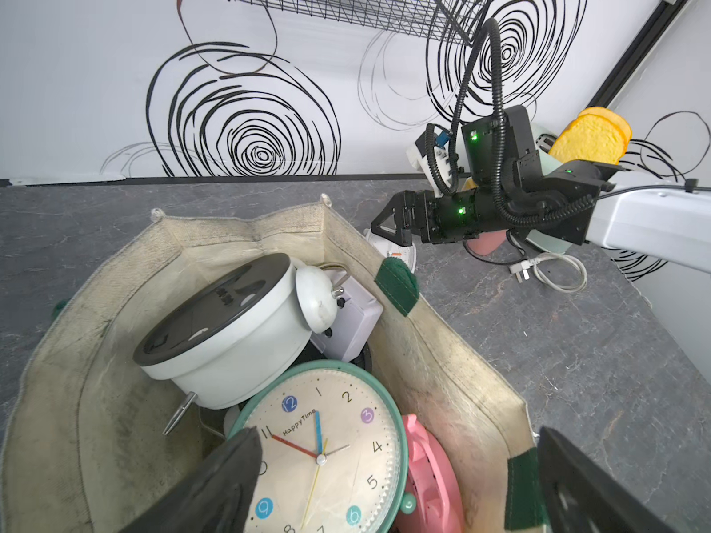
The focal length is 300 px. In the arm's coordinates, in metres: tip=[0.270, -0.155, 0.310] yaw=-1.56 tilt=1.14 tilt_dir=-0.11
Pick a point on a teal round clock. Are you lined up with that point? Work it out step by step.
Teal round clock: at (325, 451)
Going straight down, the gripper lands at: (346, 478)
Offset right in the image ≈ -0.016 m
Offset up in the image ≈ 0.015 m
Image right, in the arm's axes = (cos(yaw), sin(yaw)) = (cos(-1.56), sin(-1.56)) = (0.011, -1.000)
Image up, in the arm's axes = (-sin(yaw), cos(yaw)) = (1.000, 0.011)
Move = offset right × image right + offset up × image up = -0.016 × (0.011, -1.000) + 0.015 × (1.000, 0.011) = (0.015, 0.016) m
Target = tip + move = (0.270, -0.155) + (0.015, 0.016) = (0.285, -0.139) m
Distance to move = √(0.015² + 0.016²) = 0.022 m
Lined up (within 0.02 m)? 0.022 ≥ 0.02, so no
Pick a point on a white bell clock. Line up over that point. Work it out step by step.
White bell clock: at (315, 294)
Going straight down, the gripper lands at: (346, 478)
Offset right in the image ≈ -0.039 m
Offset up in the image ≈ 0.097 m
Image right, in the arm's axes = (cos(yaw), sin(yaw)) = (cos(-1.56), sin(-1.56)) = (0.011, -1.000)
Image up, in the arm's axes = (-sin(yaw), cos(yaw)) = (1.000, 0.011)
Move = offset right × image right + offset up × image up = -0.039 × (0.011, -1.000) + 0.097 × (1.000, 0.011) = (0.097, 0.040) m
Target = tip + move = (0.270, -0.155) + (0.097, 0.040) = (0.367, -0.115) m
Distance to move = √(0.097² + 0.040²) = 0.105 m
Lined up before moving (within 0.02 m)? 0.105 ≥ 0.02, so no
